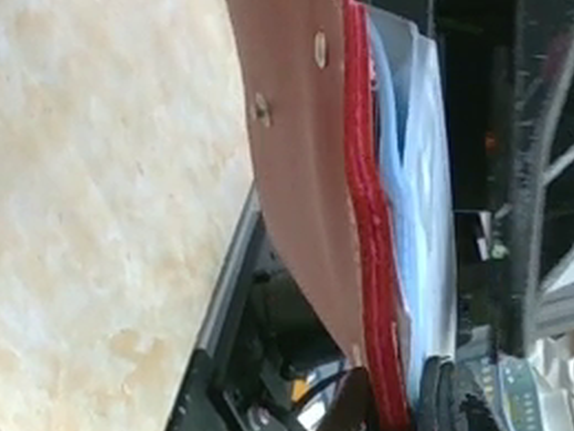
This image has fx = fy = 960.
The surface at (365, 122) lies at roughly 12.9 cm from the camera.
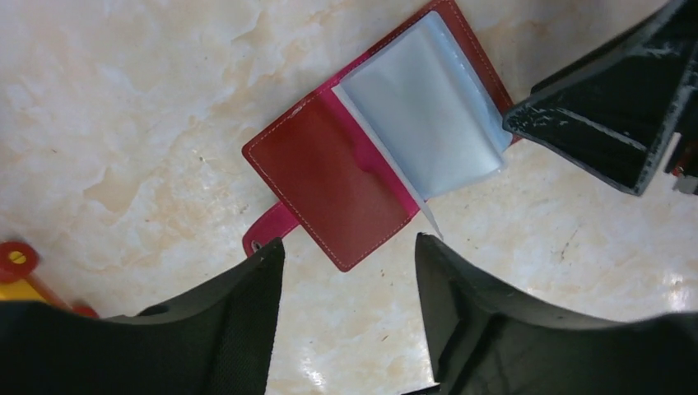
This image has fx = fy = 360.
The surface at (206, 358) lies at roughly 6.5 cm from the camera.
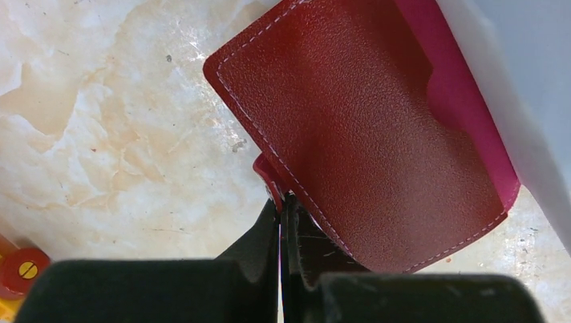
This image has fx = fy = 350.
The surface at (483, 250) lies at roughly 16.0 cm from the camera.
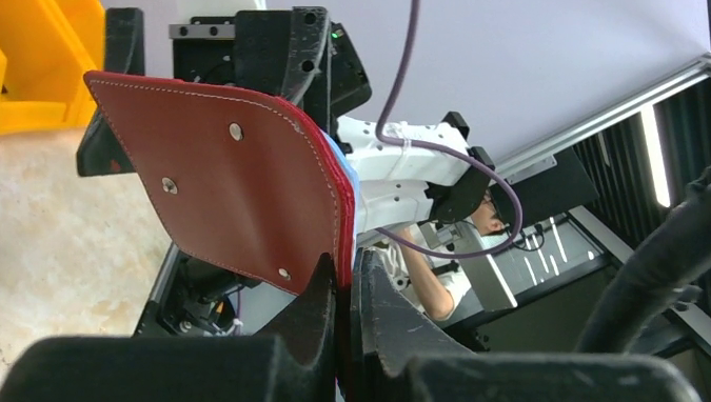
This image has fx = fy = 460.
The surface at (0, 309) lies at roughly 33.9 cm from the camera.
